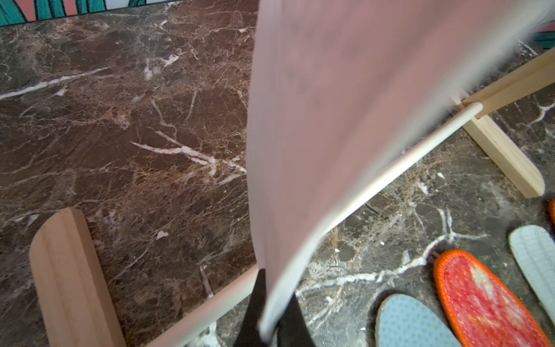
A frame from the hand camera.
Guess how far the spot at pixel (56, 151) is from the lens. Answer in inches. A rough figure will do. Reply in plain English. Looking through the camera, the spot at pixel (56, 151) is about 7 inches away.
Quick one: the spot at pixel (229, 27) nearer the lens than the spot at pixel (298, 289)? no
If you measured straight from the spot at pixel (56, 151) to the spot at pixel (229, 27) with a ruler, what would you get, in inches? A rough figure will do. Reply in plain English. distance from the spot at pixel (56, 151) to the spot at pixel (229, 27) is roughly 9 inches
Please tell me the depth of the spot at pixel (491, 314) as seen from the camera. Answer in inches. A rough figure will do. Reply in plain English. Seen from the camera, the spot at pixel (491, 314) lies at a depth of 7 inches.
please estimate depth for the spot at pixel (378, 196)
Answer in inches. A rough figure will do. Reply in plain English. Looking through the camera, the spot at pixel (378, 196) is about 8 inches away.
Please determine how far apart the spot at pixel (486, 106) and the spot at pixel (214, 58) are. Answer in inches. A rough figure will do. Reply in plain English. The straight-line distance between the spot at pixel (486, 106) and the spot at pixel (214, 58) is 12 inches.
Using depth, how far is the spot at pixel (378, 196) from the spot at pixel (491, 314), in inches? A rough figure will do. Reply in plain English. The distance of the spot at pixel (378, 196) from the spot at pixel (491, 314) is about 5 inches.
